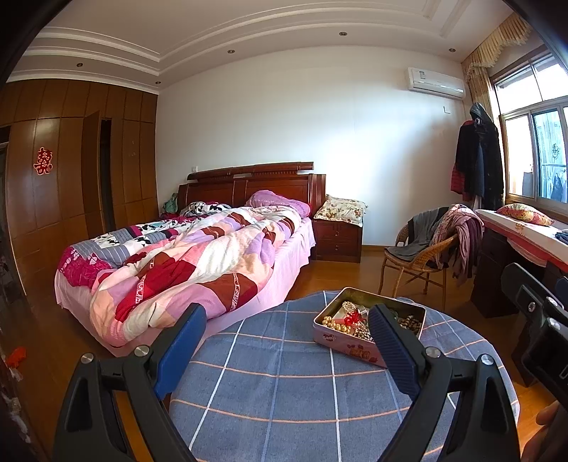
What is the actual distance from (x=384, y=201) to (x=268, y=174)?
1396 millimetres

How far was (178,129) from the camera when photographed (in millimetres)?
2742

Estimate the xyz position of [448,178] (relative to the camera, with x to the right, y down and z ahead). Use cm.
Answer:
(194.5, -80.1, 200.8)

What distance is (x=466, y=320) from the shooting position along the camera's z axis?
3.540 feet

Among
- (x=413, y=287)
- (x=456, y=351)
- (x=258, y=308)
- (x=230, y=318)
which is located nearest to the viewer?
(x=456, y=351)

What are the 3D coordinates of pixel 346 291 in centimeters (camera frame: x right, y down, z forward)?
(13.8, 10.5, 48.0)

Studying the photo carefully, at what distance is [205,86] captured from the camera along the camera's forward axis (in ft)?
8.029

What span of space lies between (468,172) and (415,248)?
3.833 feet

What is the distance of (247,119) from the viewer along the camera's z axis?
2456 mm

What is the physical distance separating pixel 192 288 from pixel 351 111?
2.481m

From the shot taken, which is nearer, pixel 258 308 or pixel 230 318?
pixel 230 318

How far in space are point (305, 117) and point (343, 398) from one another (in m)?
2.680

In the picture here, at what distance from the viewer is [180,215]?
255.9cm

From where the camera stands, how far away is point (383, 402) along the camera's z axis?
23.6 centimetres

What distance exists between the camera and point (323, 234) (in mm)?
2255

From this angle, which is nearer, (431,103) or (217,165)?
(431,103)

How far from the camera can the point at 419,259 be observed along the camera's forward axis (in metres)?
1.073

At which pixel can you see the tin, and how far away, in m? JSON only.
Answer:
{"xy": [355, 347], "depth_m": 0.332}
